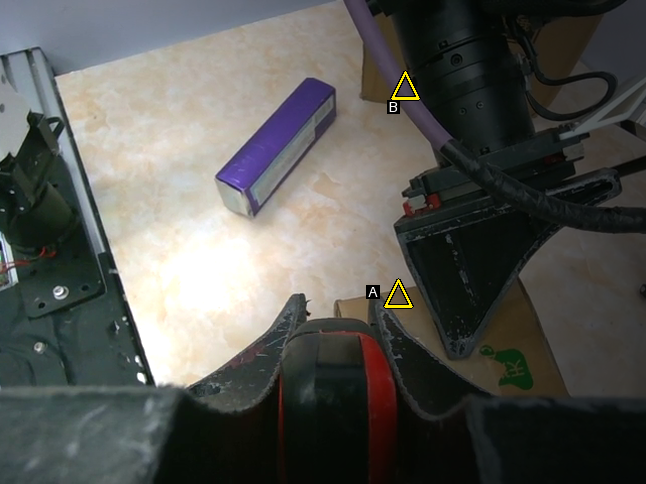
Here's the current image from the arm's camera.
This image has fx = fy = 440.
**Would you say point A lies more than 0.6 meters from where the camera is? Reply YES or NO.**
NO

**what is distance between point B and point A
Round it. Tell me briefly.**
The distance separating point B and point A is roughly 0.13 meters.

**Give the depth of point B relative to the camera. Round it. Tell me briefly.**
The z-distance from the camera to point B is 0.16 meters.

